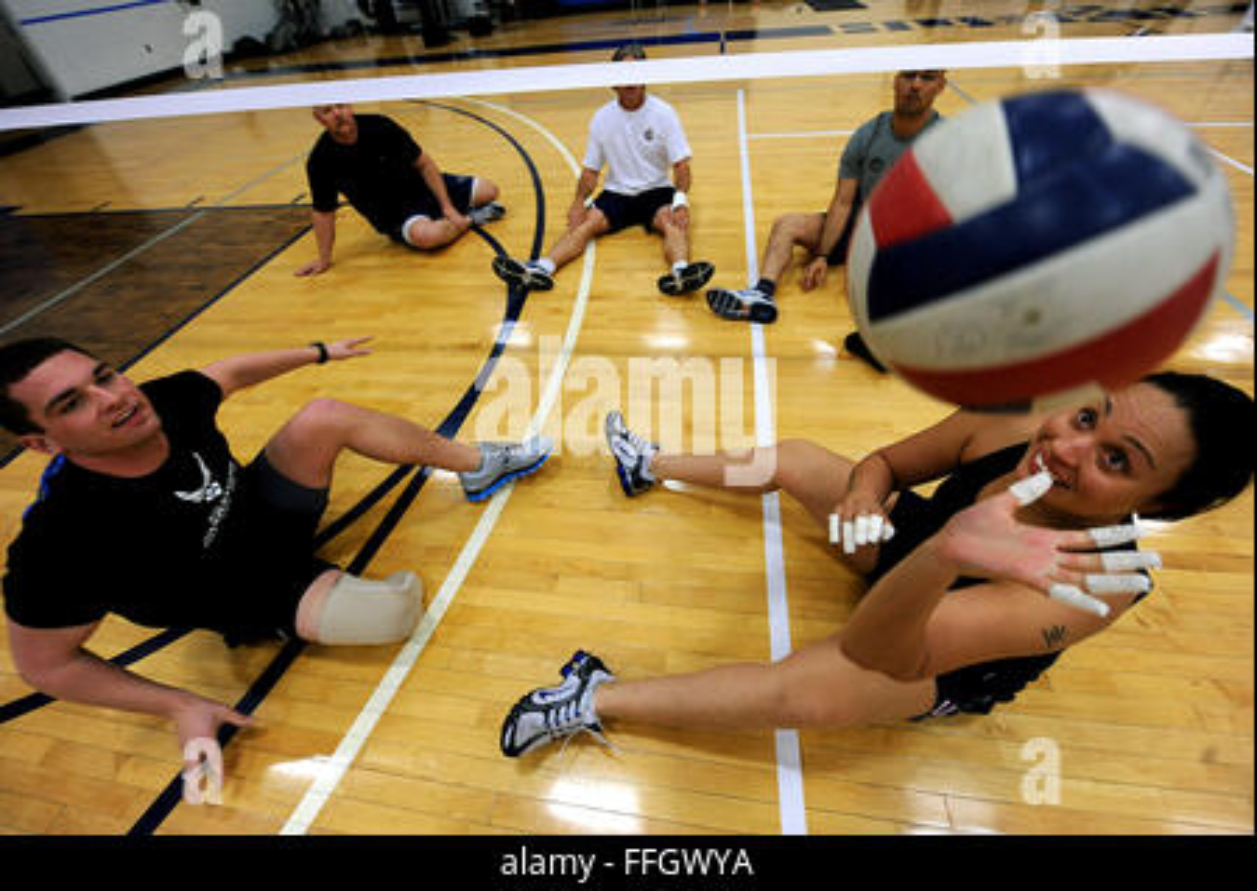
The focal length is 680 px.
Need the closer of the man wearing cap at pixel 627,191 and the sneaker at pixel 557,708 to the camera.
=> The sneaker.
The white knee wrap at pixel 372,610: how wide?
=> About 0.13 m.
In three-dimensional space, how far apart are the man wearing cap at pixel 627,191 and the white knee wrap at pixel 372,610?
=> About 2.00 m.
